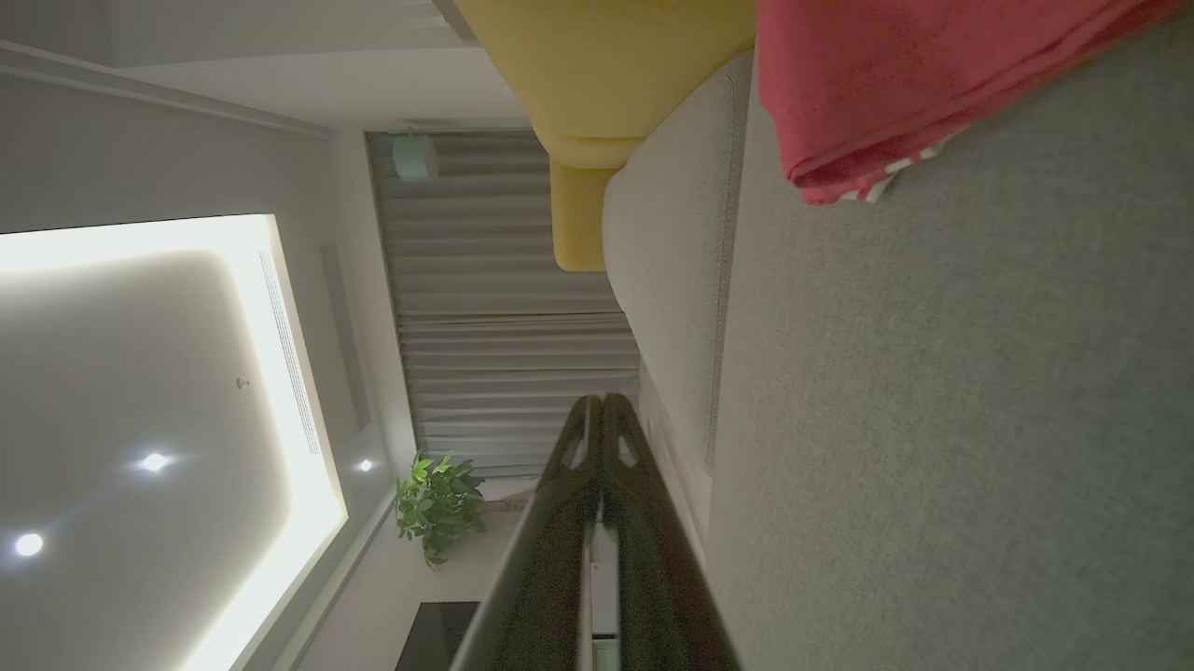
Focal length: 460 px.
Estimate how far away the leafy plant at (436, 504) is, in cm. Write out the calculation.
True span ≈ 71.7 cm
Opposite edges: (400, 533), (473, 476)
Span in the image = √((473 - 400)² + (533 - 476)²) = 93 px
Distance from the camera = focal length × true span / span in the image = 460 × 71.7 / 93 = 354.6 cm
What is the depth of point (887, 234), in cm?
17.6
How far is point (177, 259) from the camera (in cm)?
223.2
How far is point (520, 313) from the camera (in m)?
3.649
